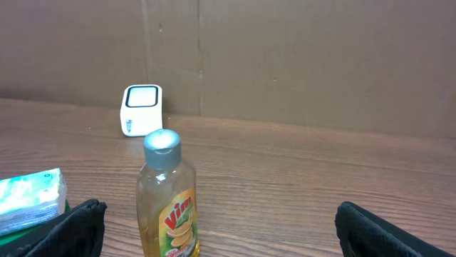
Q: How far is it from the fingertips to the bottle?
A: 11.4 cm.
